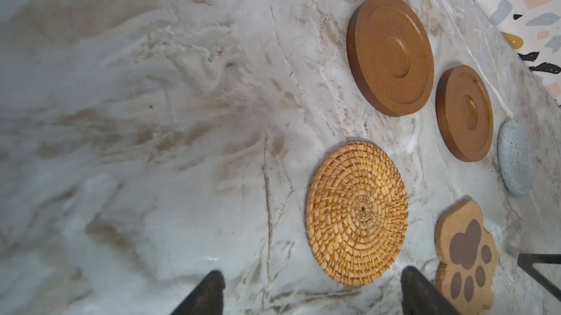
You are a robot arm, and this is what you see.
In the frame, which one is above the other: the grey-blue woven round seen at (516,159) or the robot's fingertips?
the grey-blue woven round seen at (516,159)
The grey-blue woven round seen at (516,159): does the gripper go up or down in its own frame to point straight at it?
down
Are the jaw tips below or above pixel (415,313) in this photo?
above
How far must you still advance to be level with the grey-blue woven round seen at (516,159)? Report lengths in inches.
~9.5 in
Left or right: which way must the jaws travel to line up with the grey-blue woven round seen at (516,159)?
right
